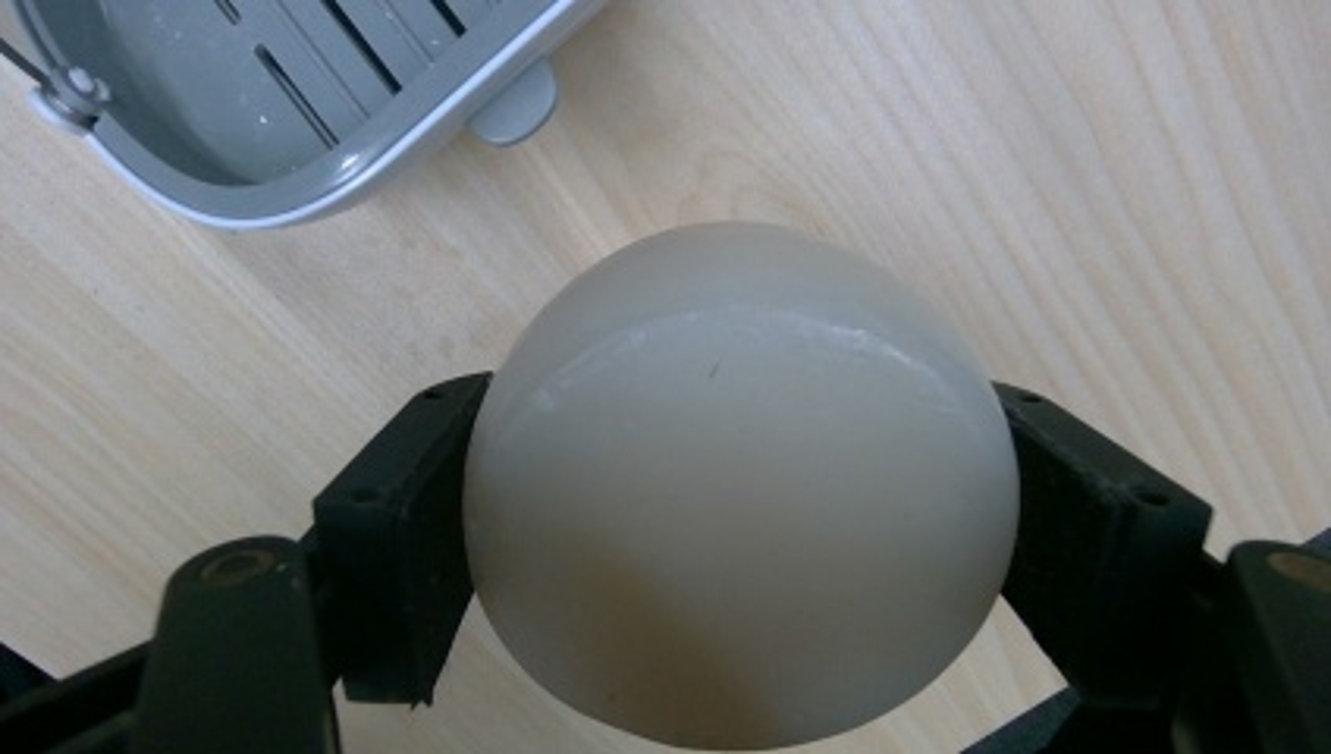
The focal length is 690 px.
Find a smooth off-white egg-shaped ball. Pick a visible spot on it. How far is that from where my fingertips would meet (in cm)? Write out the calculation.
Where the fingertips would meet: pixel (718, 416), depth ~ 11.2 cm
Smooth off-white egg-shaped ball: pixel (742, 463), depth ~ 7.1 cm
Forward = object depth - fingertip depth = 7.1 - 11.2 = -4.1 cm
Right of the fingertips ~ -0.1 cm
Down from the fingertips ~ 0.3 cm
Straight-line distance = sqrt(forward**2 + right**2 + down**2) = sqrt((-4.1)**2 + (-0.1)**2 + 0.3**2) = 4.1 cm
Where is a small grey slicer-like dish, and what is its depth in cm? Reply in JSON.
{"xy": [255, 105], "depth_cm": 13.4}
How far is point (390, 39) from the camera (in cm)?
13.3
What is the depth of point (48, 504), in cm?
19.4
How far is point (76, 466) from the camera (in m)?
0.191
